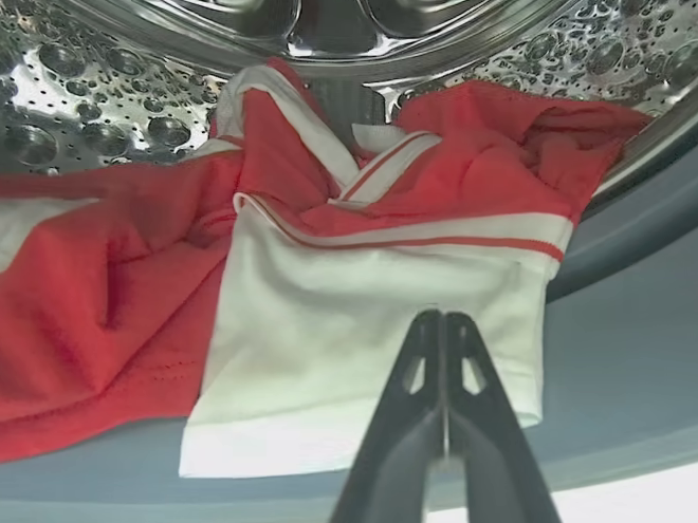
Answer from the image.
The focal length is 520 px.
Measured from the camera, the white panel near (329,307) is 17 cm away.
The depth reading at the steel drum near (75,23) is 35 cm.
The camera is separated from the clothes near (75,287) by 17 cm.
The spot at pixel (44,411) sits 16 cm from the camera.
